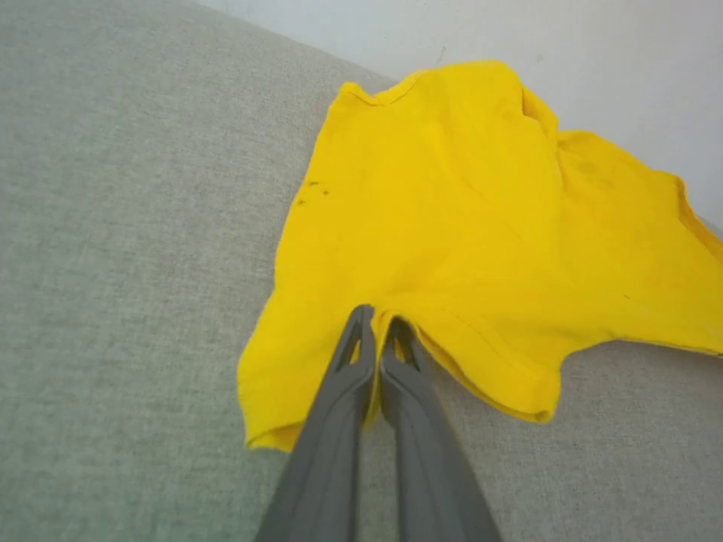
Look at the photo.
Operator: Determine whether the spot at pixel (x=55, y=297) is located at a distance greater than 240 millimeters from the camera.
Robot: No
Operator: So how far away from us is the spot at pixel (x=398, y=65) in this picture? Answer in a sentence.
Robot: The distance between the lens and the spot at pixel (x=398, y=65) is 466 millimeters.
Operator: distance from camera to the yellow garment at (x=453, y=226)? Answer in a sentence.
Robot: Seen from the camera, the yellow garment at (x=453, y=226) lies at a depth of 185 millimeters.
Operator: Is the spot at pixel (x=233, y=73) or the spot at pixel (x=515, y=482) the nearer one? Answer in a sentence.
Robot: Out of the spot at pixel (x=233, y=73) and the spot at pixel (x=515, y=482), closest to the camera is the spot at pixel (x=515, y=482).
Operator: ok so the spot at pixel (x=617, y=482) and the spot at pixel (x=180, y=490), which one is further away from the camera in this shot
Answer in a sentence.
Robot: Between the spot at pixel (x=617, y=482) and the spot at pixel (x=180, y=490), the more distant from the lens is the spot at pixel (x=617, y=482).
